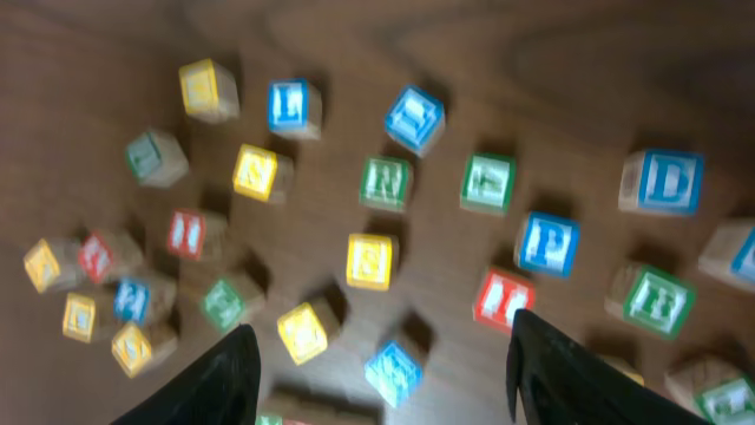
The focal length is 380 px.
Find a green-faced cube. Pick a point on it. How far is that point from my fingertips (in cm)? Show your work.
Where the fingertips would meet: pixel (373, 351), depth ≈ 9.5 cm
Green-faced cube: pixel (491, 169), depth ≈ 24.2 cm
Ahead = object depth − fingertip depth = 24.2 − 9.5 = 14.7 cm
Right of the fingertips ≈ 7.4 cm
Down from the fingertips ≈ -6.1 cm
Distance = √(ahead² + right² + down²) = √(14.7² + 7.4² + (-6.1)²) = 17.6 cm
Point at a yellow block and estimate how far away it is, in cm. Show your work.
Pixel: (300, 328)
Edge pixels: (290, 311), (315, 356)
Size in the image = √((315 − 290)² + (356 − 311)²) = 51 px
Real size ≈ 3.5 cm
Depth = focal length × real size / size in the image = 380 × 3.5 / 51 = 26.1 cm
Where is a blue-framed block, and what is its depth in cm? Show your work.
Pixel: (546, 254)
Edge pixels: (542, 272), (556, 216)
Size in the image = √((556 − 542)² + (272 − 216)²) = 58 px
Real size ≈ 3.5 cm
Depth = focal length × real size / size in the image = 380 × 3.5 / 58 = 22.9 cm
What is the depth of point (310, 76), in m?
0.305
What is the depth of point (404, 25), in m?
0.289
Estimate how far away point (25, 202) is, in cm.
37.0
